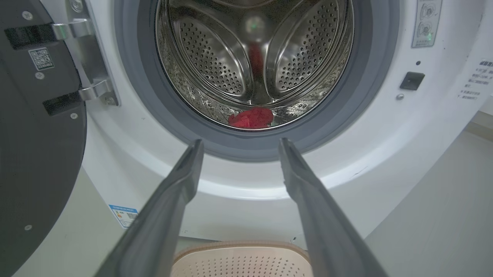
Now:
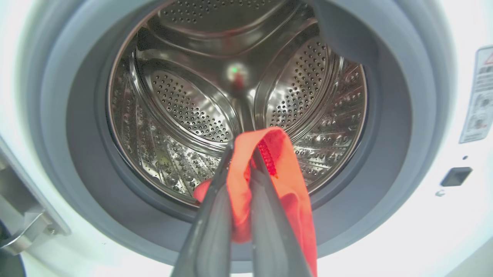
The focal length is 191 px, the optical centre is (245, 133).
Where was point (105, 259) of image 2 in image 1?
[140, 138]
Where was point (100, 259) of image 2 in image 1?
[137, 137]
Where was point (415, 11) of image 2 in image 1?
out of view
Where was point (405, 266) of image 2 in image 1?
[371, 169]
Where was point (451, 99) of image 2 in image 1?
[402, 6]
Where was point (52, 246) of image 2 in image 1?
[105, 116]
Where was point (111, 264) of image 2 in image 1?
[144, 143]
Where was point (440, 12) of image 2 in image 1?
out of view
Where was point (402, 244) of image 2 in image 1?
[369, 148]
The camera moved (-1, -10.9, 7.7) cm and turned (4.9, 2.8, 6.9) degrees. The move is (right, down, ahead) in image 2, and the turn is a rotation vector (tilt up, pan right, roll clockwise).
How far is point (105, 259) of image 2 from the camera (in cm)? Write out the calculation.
Same point in image 1: (140, 138)
Lens distortion: too large to triangulate
Estimated depth ≈ 24.5 cm
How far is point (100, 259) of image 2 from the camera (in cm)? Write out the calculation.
Same point in image 1: (137, 137)
Lens distortion: too large to triangulate
Estimated depth ≈ 24.3 cm
